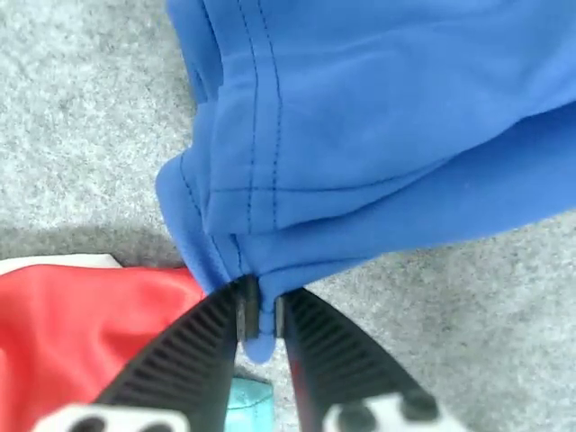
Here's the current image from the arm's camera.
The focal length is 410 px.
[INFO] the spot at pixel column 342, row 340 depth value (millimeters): 99
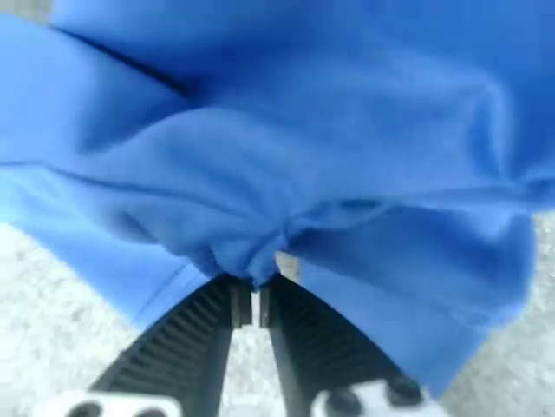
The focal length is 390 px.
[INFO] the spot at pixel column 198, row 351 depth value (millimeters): 90
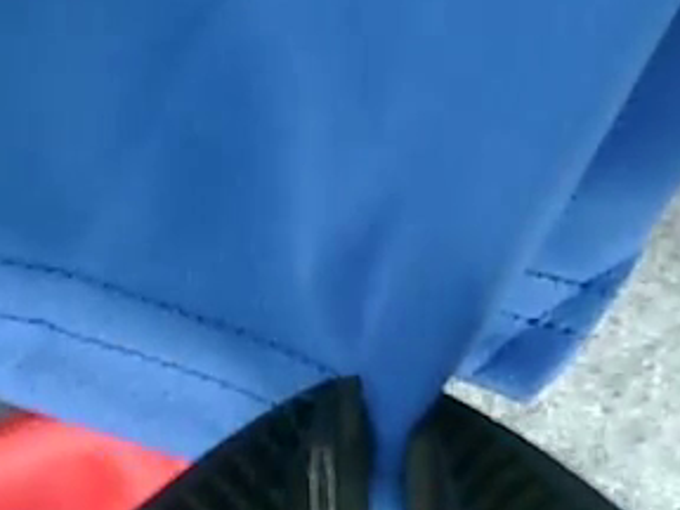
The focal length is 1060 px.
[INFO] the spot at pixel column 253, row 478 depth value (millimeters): 112
